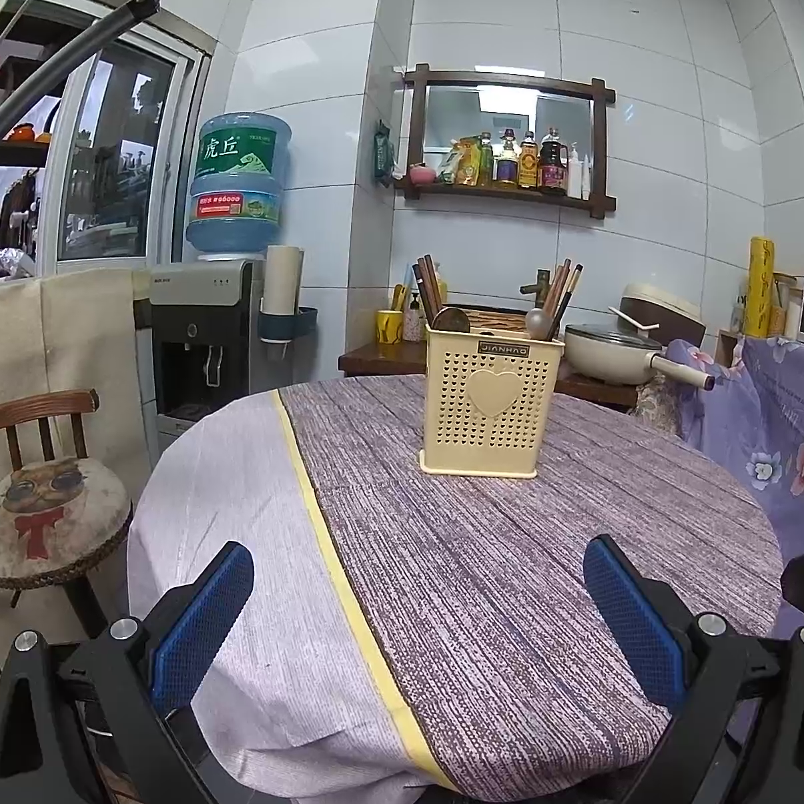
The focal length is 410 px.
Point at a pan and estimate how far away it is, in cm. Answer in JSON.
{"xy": [617, 363], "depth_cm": 92.3}
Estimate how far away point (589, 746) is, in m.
0.15
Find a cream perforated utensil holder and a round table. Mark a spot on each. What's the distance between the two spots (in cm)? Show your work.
Cream perforated utensil holder: at (491, 410), depth ≈ 41.8 cm
Round table: at (550, 563), depth ≈ 30.2 cm
Gap across the image ≈ 12.9 cm
Depth gap = 41.8 − 30.2 = 11.6 cm
Straight-line distance = √(gap across the image² + depth gap²) = √(12.9² + 11.6²) = 17.3 cm
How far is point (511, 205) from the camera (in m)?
1.26
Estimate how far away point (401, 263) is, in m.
1.40
